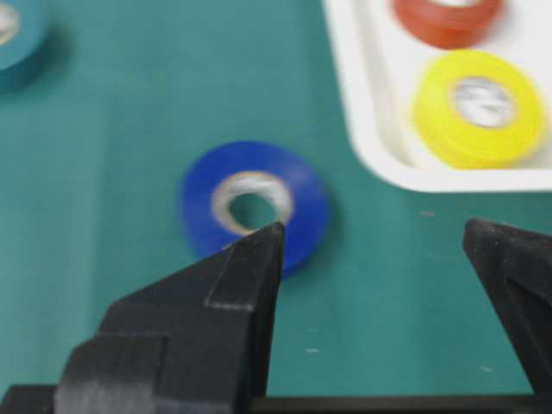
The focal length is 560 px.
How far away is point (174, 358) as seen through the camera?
7.9cm

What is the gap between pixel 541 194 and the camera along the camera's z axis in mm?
317

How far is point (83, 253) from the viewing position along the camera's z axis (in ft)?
0.929

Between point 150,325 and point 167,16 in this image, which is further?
point 167,16

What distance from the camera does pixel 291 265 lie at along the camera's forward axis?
26.8 centimetres

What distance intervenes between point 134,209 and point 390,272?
0.453 ft

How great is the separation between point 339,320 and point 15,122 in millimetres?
210

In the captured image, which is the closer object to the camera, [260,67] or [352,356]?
[352,356]

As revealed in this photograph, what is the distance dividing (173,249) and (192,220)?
2.2 cm

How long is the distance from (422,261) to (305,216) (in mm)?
68

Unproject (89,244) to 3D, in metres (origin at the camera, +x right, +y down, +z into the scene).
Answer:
(-0.094, 0.015, 0.286)

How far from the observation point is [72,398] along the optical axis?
0.073 m

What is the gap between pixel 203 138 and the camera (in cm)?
31.9

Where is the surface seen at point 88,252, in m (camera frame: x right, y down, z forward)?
(-0.093, 0.018, 0.284)

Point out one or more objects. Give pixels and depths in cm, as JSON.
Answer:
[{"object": "teal tape", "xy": [13, 39], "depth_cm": 31.8}, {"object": "blue tape", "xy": [254, 203], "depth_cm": 30.2}]

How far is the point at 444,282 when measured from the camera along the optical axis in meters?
0.290

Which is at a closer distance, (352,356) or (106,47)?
(352,356)

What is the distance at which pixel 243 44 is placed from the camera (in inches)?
13.87
